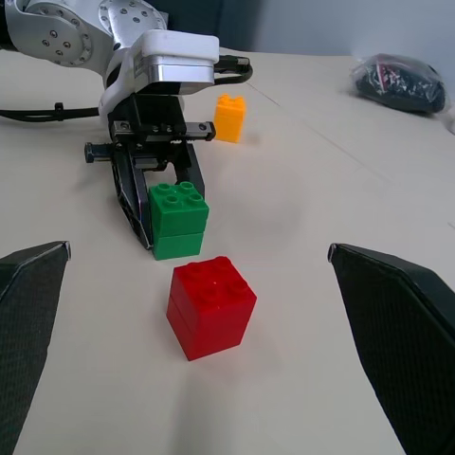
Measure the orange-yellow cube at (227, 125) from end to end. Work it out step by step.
Physical size ≈ 4.4 cm
Edges: (225, 141), (233, 99)
Apparent size = √((233 - 225)² + (141 - 99)²) = 43 px
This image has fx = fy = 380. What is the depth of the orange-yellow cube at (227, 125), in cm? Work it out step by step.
Depth = focal length · physical size / apparent size = 380 · 4.4 / 43 = 38.9 cm
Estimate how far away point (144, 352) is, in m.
0.186
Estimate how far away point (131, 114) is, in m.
0.253
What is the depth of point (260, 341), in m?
0.198
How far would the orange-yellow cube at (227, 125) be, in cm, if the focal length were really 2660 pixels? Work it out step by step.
Depth = focal length · physical size / apparent size = 2660 · 4.4 / 43 = 272.2 cm
